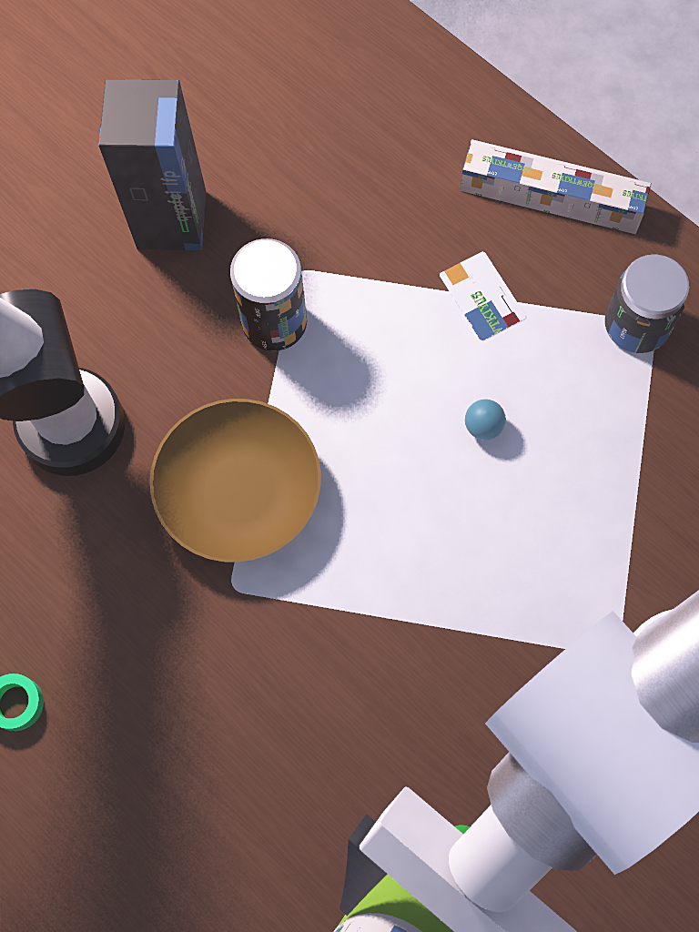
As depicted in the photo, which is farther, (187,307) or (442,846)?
(187,307)

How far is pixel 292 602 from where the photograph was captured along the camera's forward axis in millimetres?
1235

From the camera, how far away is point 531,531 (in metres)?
1.25

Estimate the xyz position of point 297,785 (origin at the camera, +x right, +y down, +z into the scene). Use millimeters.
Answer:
(-48, 290, 1183)

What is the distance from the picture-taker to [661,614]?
3.912ft

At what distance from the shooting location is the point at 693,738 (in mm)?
683

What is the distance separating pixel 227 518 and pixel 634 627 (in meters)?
0.40

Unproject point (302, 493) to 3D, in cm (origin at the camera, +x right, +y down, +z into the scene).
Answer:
(-4.5, 2.7, 125.0)

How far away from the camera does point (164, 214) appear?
1.28 m

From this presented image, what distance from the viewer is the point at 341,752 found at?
3.909 feet

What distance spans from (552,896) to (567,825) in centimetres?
47.9

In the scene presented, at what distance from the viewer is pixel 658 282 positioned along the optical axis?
1226 mm

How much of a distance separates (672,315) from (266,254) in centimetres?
38.7

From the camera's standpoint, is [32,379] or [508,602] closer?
[32,379]

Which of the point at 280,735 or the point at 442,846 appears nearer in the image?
the point at 442,846

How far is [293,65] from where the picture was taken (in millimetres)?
1419

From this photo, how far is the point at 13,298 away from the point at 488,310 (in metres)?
0.48
